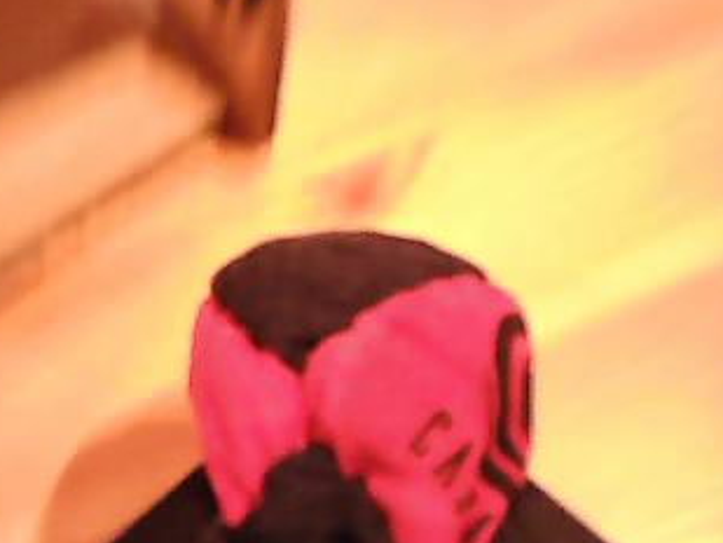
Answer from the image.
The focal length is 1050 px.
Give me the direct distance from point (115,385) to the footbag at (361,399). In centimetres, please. roughly 9 centimetres
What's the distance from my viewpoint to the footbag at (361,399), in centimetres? Somewhere near 9 centimetres.
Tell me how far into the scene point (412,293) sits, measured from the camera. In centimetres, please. Close to 9 centimetres.
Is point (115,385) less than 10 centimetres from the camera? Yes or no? no
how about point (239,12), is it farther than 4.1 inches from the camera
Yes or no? yes
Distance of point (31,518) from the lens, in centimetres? 16 centimetres.
